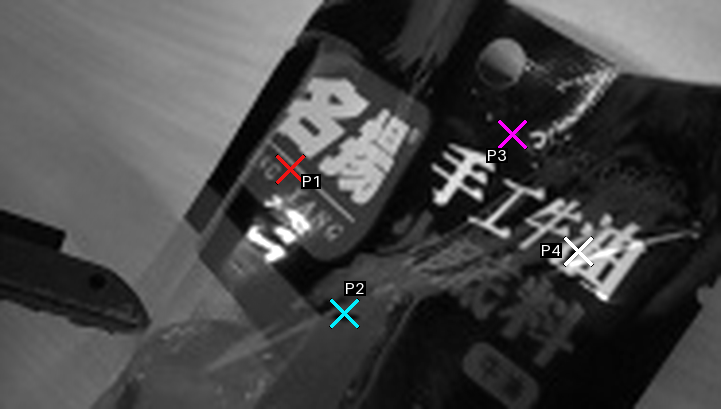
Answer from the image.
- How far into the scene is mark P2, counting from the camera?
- That's 96 mm.
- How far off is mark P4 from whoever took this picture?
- It's roughly 104 mm from the lens.
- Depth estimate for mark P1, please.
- Roughly 158 mm.
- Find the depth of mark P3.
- Its depth is about 125 mm.
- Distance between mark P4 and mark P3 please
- The distance is about 27 mm.
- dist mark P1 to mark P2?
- Approximately 65 mm.
